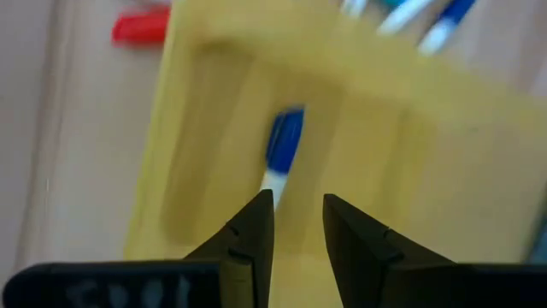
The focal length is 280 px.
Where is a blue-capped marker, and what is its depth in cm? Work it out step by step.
Location: (285, 133)
Endpoints: (266, 153), (293, 160)
Size in the image = sqrt((293 - 266)**2 + (160 - 153)**2) = 28 px
True size ~ 1.5 cm
Depth = focal length * true size / size in the image = 280 * 1.5 / 28 = 15.0 cm
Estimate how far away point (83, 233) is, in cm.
13.3
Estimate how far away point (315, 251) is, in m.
0.180
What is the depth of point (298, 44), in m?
0.149
